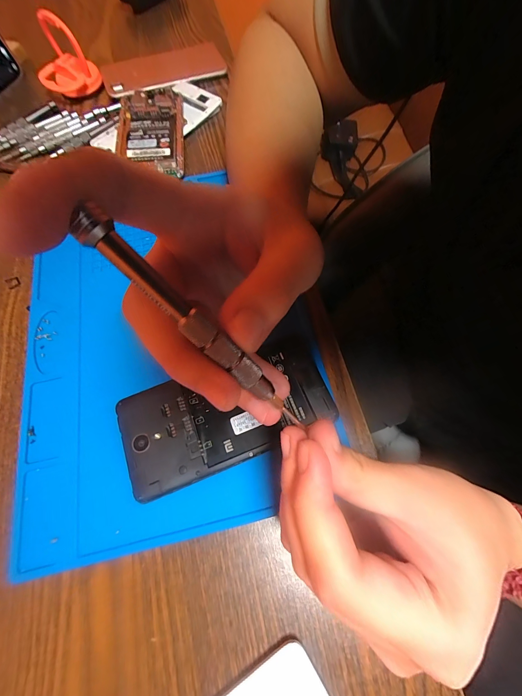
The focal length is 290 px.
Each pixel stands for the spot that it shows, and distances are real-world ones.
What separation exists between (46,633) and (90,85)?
0.533 m

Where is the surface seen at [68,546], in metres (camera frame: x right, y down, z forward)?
(-0.123, 0.127, 0.187)

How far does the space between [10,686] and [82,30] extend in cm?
87.7

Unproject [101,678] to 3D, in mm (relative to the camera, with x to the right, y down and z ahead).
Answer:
(-90, 186, 166)

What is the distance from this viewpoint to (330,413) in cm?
20.6

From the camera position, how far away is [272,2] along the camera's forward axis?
260 millimetres

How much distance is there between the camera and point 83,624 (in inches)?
6.91

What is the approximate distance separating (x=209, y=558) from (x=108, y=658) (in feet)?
0.240

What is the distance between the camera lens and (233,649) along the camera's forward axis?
16.9cm

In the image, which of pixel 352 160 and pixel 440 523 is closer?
pixel 440 523

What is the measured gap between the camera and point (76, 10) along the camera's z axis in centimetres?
47.8

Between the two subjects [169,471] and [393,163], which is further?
[393,163]

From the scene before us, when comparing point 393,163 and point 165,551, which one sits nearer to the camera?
point 165,551

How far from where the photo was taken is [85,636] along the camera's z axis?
0.173m

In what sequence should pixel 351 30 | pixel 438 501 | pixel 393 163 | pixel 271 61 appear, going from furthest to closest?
pixel 393 163 > pixel 271 61 > pixel 351 30 > pixel 438 501

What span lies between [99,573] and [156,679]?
65mm

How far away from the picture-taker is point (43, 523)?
0.633ft

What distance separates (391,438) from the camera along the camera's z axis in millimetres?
544

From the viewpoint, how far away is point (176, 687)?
16.3 centimetres

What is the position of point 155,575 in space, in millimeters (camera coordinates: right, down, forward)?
(-65, 141, 183)

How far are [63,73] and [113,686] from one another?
585mm

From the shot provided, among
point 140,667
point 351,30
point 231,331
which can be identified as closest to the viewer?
point 231,331

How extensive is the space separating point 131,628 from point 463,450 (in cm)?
40.6
